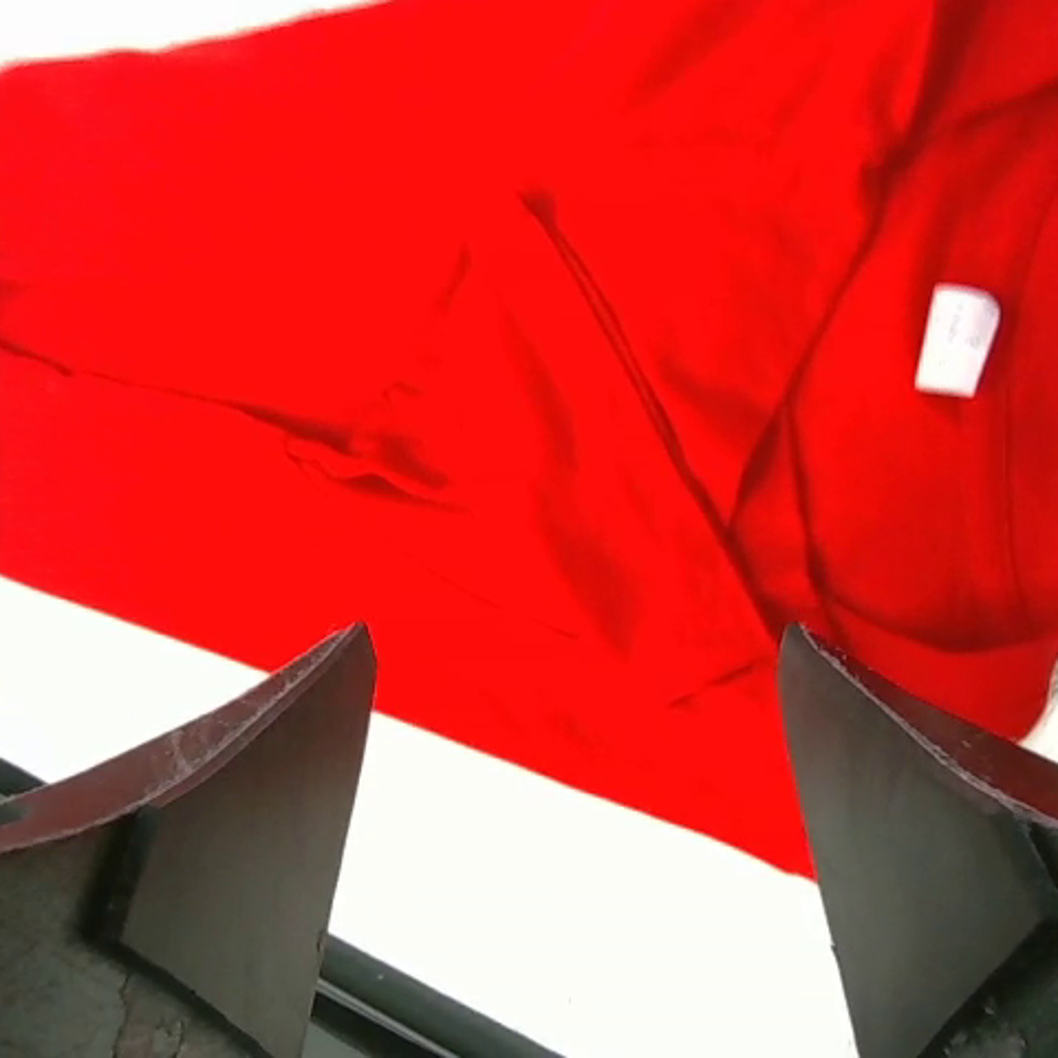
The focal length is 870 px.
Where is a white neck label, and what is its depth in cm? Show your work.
Position in the image: (957, 342)
Opposite edges: (946, 395), (969, 290)
Span in pixels = √((969 - 946)² + (395 - 290)²) = 107 px
True span ≈ 2.7 cm
Distance = focal length × true span / span in pixels = 870 × 2.7 / 107 = 22.0 cm
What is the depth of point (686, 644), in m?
0.258
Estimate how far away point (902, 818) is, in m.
0.091
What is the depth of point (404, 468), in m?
0.303
